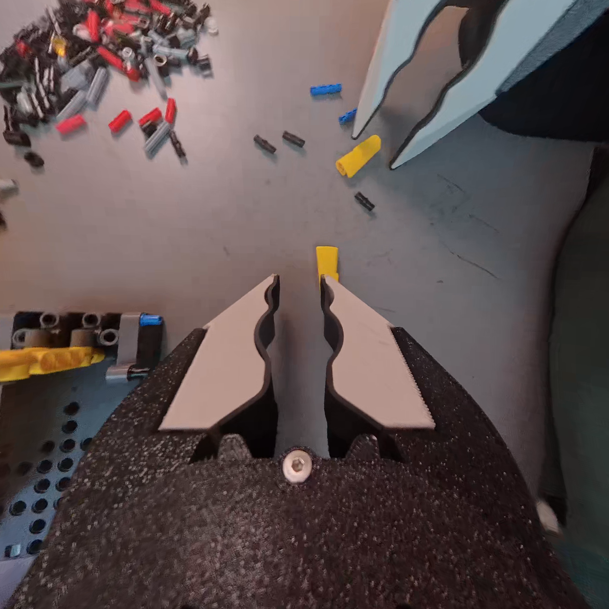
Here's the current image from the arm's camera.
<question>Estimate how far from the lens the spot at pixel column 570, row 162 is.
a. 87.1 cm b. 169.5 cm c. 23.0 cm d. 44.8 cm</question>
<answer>c</answer>
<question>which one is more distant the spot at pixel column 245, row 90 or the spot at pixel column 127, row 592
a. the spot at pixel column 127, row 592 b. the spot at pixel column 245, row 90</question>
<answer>b</answer>
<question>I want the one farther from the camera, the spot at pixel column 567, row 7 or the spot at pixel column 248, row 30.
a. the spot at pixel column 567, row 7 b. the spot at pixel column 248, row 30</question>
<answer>b</answer>
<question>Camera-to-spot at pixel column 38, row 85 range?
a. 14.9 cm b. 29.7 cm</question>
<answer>a</answer>
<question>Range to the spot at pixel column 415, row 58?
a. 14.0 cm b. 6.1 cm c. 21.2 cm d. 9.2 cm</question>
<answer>c</answer>
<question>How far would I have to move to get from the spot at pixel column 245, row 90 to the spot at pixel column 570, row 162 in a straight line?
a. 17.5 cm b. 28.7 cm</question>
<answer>b</answer>
